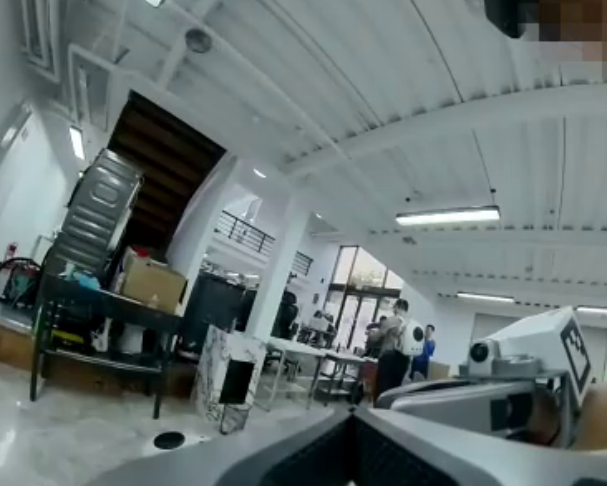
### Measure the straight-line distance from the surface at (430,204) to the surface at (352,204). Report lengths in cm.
115.7 centimetres

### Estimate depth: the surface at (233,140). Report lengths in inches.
109.7 inches

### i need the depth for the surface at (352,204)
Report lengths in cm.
374.1 centimetres

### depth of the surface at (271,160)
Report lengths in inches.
121.9 inches

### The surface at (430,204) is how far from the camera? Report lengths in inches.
118.6 inches

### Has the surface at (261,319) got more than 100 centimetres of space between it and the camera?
Yes

